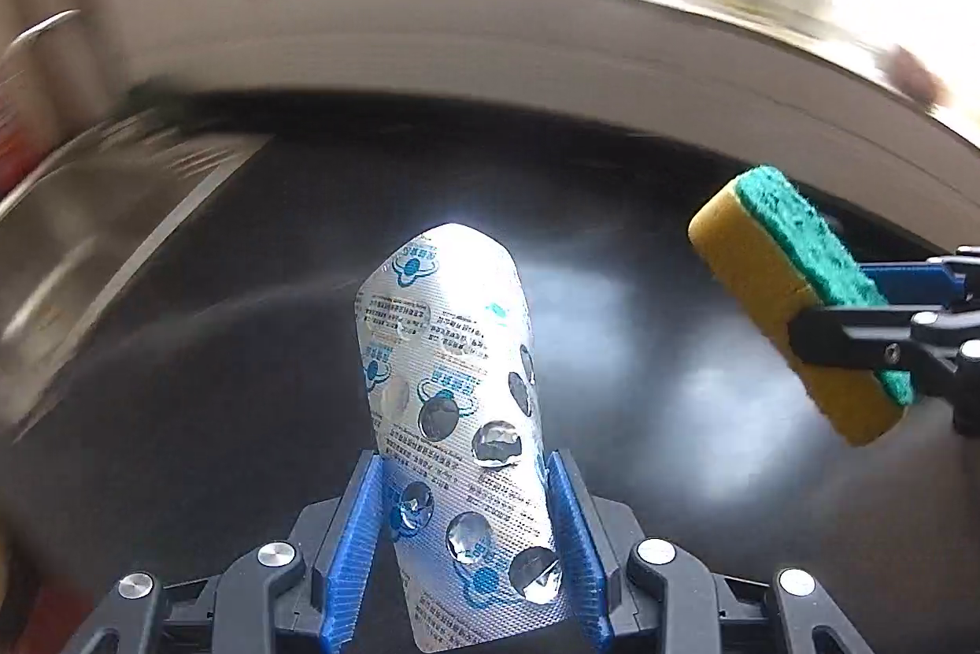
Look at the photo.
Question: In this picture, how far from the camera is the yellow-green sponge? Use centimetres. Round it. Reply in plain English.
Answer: About 13 cm from the camera.

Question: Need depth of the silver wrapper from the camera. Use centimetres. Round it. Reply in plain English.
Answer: Somewhere near 13 cm.

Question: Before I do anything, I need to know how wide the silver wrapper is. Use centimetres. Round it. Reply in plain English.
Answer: Probably around 4 cm.

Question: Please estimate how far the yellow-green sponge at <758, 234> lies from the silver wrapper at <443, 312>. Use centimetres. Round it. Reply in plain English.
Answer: The distance is about 10 cm.

